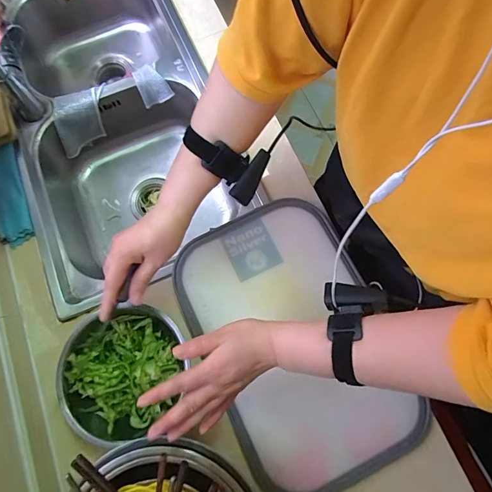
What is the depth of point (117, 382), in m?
0.49
